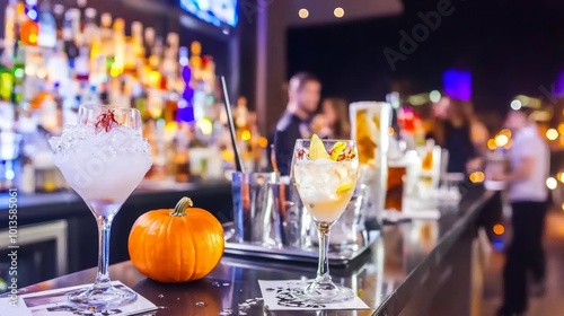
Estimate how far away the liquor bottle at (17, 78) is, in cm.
300.2
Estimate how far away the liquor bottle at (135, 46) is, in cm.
386.1
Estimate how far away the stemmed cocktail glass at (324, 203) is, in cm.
105.7
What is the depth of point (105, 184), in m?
0.965
